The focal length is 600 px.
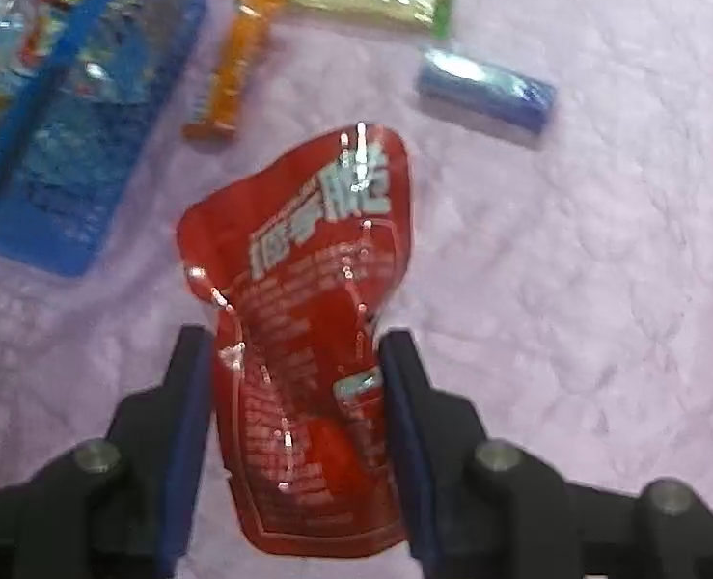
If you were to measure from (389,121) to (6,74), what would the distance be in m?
0.220

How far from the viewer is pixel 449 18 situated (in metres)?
0.337

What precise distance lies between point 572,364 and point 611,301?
40 mm

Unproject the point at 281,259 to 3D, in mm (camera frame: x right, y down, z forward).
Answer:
(-15, -6, 117)

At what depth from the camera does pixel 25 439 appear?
0.285 meters

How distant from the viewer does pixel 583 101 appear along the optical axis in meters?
0.328

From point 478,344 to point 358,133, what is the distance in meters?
0.192

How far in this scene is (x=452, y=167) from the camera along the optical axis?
0.320m

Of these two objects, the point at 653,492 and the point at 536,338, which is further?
the point at 536,338

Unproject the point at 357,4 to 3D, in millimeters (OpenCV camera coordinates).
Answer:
(3, -179, 344)

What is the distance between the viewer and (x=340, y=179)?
11.8 cm

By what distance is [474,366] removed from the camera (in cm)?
28.9

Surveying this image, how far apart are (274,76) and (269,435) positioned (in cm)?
28.2

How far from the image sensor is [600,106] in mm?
327

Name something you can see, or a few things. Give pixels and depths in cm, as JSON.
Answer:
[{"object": "red pouch", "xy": [312, 301], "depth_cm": 11.2}]

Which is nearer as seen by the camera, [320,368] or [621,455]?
[320,368]

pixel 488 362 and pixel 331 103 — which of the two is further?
pixel 331 103

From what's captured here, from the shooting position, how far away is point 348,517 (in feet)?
0.360
